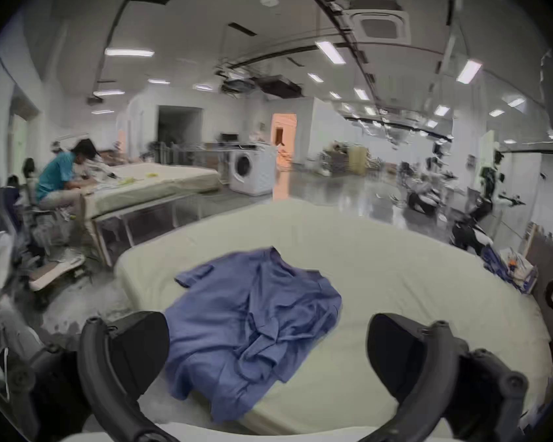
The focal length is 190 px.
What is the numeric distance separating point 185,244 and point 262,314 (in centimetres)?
38.8

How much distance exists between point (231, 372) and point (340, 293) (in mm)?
341

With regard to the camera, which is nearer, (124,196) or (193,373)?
(193,373)

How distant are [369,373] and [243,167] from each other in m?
3.056

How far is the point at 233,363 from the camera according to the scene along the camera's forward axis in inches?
9.88

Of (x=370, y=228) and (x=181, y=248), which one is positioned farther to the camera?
(x=370, y=228)

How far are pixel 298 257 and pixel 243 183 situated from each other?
262.0cm

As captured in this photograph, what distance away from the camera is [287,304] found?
381 mm

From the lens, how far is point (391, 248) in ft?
2.340

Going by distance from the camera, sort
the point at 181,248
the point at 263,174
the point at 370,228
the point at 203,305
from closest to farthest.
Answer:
the point at 203,305
the point at 181,248
the point at 370,228
the point at 263,174

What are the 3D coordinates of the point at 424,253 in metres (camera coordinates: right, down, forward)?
(0.696, 0.148, 0.687)

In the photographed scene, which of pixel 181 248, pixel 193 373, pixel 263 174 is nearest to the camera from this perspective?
pixel 193 373

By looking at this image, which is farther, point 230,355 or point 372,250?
point 372,250

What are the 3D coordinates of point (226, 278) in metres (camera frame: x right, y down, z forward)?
(-0.120, 0.140, 0.427)

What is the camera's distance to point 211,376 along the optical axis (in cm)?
21.9

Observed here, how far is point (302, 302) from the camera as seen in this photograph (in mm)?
397

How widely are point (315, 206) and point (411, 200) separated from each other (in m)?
3.604

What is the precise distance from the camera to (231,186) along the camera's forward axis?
320.1 cm

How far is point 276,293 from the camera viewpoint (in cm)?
41.1

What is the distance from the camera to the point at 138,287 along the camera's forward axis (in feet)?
1.214

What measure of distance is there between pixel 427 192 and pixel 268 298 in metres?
4.569

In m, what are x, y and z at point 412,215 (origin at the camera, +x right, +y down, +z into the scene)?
(2.571, -0.113, 2.928)

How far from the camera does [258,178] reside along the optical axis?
289.7 centimetres
